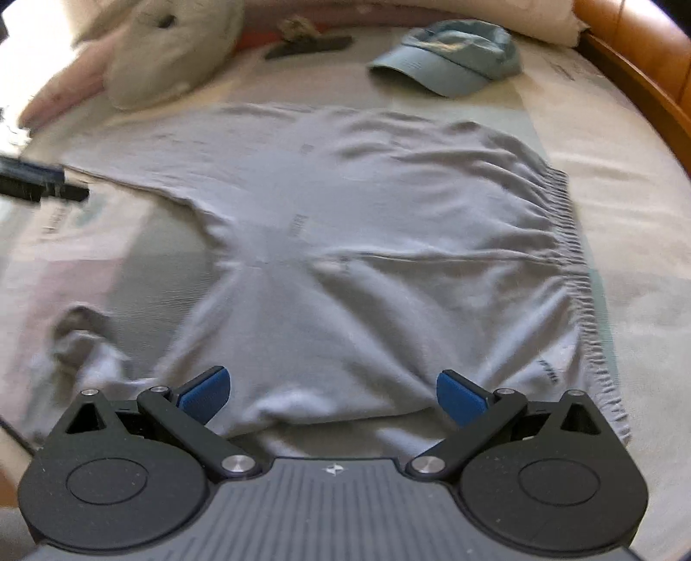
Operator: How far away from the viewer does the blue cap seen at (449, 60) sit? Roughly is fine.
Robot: 32 cm
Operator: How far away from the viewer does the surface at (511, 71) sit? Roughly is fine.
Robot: 33 cm
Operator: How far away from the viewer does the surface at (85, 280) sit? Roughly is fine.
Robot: 26 cm
